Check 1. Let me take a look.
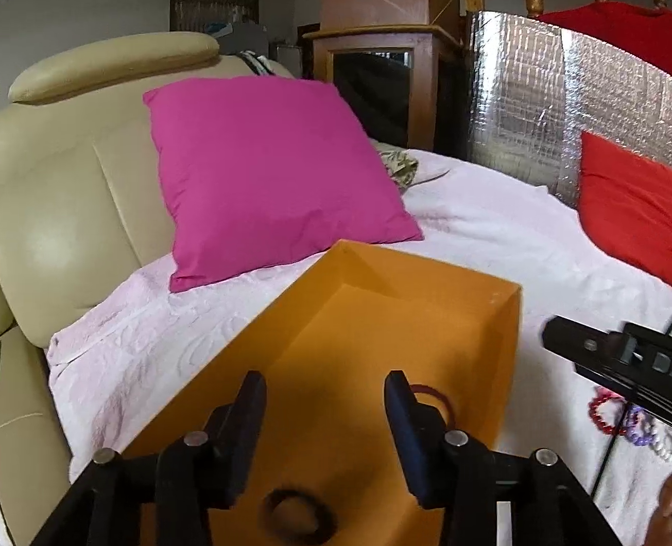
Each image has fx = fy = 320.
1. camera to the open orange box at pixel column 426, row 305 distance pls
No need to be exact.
0.33 metres.
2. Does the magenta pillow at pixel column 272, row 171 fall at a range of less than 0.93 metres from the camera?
Yes.
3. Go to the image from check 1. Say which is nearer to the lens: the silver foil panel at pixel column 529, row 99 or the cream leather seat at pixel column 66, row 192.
The cream leather seat.
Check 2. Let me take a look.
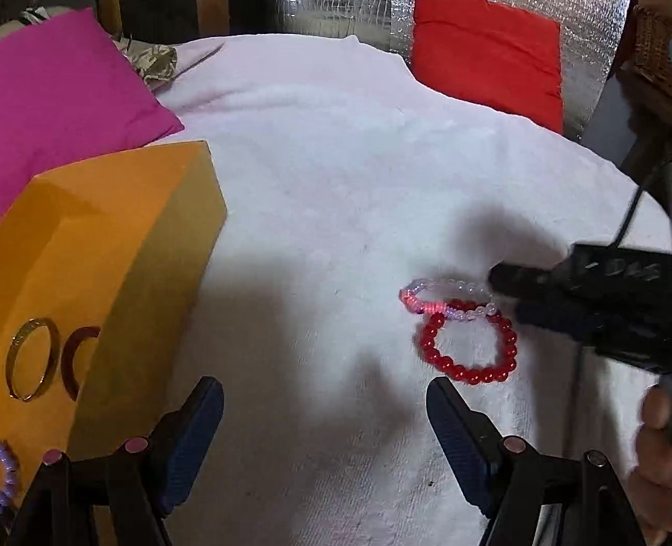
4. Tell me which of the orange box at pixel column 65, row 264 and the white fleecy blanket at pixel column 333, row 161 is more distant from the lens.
The white fleecy blanket.
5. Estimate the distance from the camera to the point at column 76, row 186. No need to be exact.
0.20 metres.
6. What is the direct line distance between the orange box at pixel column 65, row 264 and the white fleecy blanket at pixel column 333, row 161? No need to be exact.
0.26 metres.
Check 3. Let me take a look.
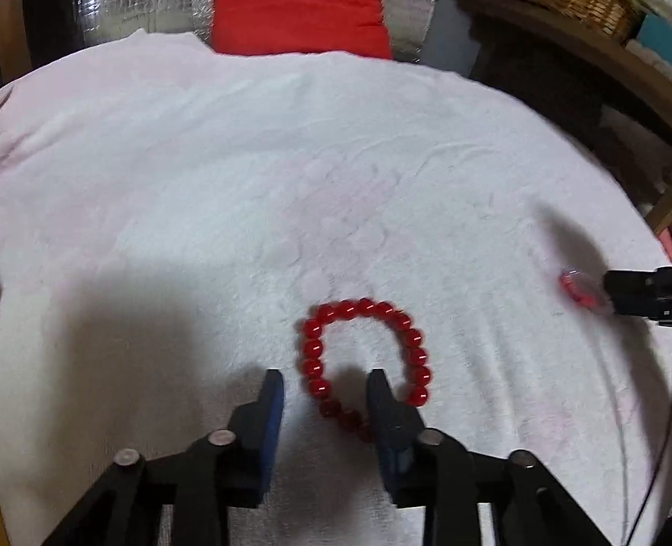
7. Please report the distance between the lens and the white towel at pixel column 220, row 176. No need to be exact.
0.20 metres.
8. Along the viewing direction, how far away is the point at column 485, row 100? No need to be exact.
0.44 metres.
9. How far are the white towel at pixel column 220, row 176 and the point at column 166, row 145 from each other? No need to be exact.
0.08 metres.
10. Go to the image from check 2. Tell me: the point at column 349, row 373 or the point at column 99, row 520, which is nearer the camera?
The point at column 99, row 520.
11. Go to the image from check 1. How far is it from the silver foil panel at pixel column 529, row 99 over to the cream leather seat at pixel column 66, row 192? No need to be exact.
1.17 metres.
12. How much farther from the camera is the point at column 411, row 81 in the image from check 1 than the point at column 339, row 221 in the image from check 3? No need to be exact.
0.59 metres.
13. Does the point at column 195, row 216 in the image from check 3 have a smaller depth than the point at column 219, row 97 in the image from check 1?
Yes.
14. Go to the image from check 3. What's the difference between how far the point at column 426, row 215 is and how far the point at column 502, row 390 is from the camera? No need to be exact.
0.07 metres.
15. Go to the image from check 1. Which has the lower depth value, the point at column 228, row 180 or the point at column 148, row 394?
The point at column 148, row 394.
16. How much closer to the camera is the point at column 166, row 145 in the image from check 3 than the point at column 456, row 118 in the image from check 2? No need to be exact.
0.19 metres.
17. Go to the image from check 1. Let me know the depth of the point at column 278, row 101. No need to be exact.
0.45 metres.
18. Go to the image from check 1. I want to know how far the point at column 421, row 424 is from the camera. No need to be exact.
0.08 metres.
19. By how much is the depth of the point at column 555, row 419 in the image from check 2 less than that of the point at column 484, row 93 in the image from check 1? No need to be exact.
0.69 metres.
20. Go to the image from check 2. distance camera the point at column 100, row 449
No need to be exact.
0.09 metres.
